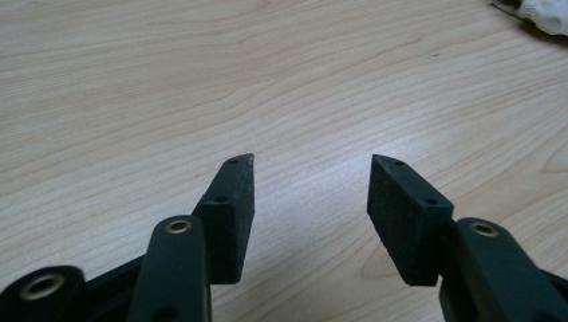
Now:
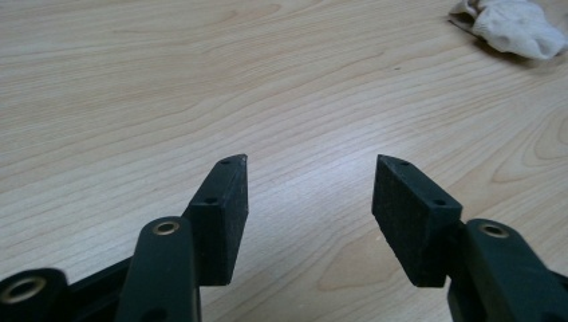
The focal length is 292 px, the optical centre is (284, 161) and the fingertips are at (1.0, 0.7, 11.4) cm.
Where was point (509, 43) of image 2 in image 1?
[561, 25]
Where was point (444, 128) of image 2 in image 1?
[488, 115]
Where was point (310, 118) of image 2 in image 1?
[347, 106]
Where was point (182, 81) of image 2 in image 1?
[219, 70]
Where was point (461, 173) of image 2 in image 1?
[509, 162]
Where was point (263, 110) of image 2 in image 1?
[299, 98]
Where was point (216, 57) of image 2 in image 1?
[250, 46]
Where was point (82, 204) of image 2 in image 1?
[129, 188]
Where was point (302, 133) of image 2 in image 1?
[339, 121]
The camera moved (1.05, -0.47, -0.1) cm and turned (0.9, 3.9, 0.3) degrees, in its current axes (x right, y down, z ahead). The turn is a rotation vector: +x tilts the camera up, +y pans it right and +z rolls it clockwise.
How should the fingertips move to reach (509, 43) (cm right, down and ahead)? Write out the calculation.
In image 1: (561, 25)
Lens distortion: small, but there's too little parallax to triangulate reliably
Depth ≈ 24.1 cm
Right of the camera ≈ 18.8 cm
Down from the camera ≈ -9.8 cm
Offset = (right, down, depth) − fingertips = (18.8, -9.8, 24.1) − (1.0, 0.7, 11.4) = (17.8, -10.5, 12.7) cm
Between the fingers? no
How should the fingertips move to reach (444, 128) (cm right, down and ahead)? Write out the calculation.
In image 1: (488, 115)
Lens distortion: small, but there's too little parallax to triangulate reliably
Depth ≈ 19.8 cm
Right of the camera = (x − centre x) × depth ÷ focal length = (444 − 284) × 19.8 ÷ 292 = 10.8 cm
Down from the camera = (y − centre y) × depth ÷ focal length = (128 − 161) × 19.8 ÷ 292 = -2.2 cm
Offset = (right, down, depth) − fingertips = (10.8, -2.2, 19.8) − (1.0, 0.7, 11.4) = (9.8, -2.9, 8.4) cm
Between the fingers? no
